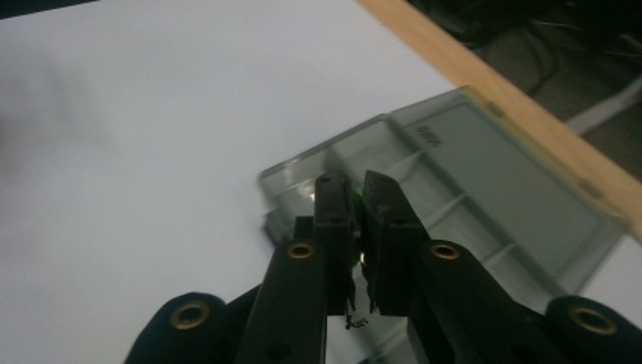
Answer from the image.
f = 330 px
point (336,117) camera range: 33.8 centimeters
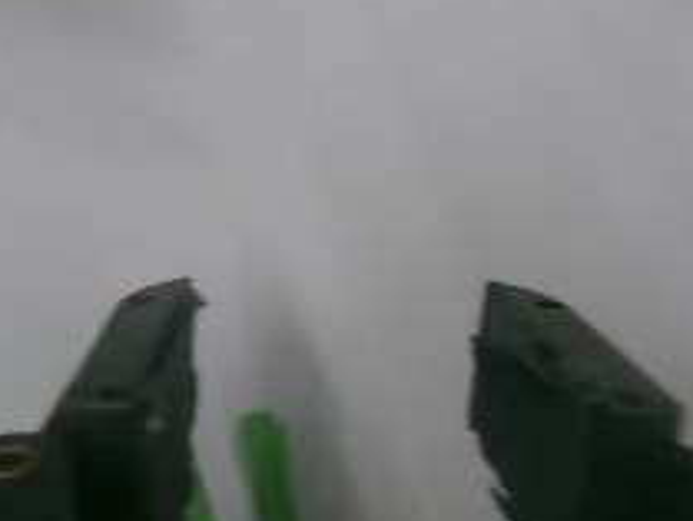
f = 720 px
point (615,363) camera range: 8.0 centimeters
